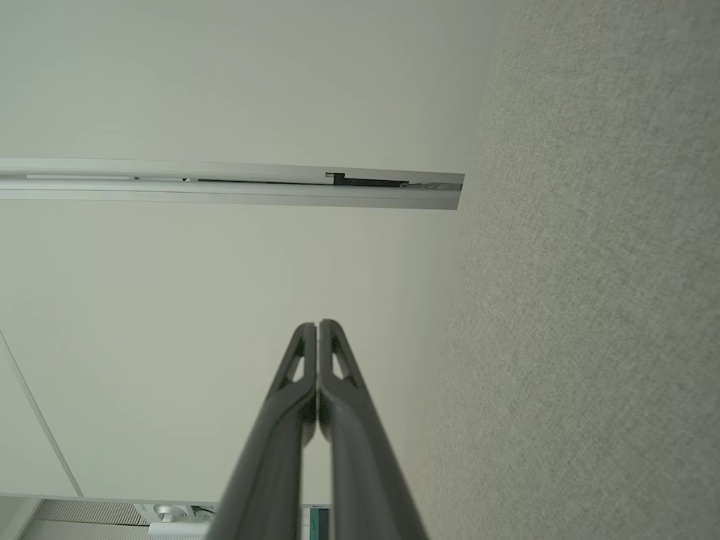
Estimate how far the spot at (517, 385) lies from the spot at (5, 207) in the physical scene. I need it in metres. ~0.864 meters
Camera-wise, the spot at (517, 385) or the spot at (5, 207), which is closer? Pretty sure it's the spot at (517, 385).
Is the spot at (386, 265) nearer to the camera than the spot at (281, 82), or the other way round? It looks like the spot at (281, 82) is nearer.
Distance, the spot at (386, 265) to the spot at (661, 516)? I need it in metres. I get 0.622 meters.
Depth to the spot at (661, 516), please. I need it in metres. About 0.147 meters.
